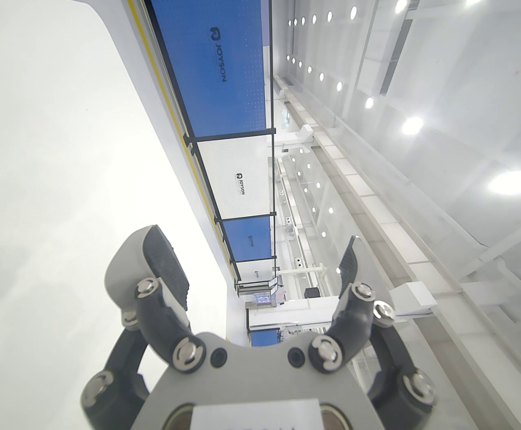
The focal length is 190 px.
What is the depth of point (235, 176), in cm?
250.4
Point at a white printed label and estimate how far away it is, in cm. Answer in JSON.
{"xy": [288, 414], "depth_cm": 4.6}
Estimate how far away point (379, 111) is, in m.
3.411
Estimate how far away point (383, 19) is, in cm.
292.3
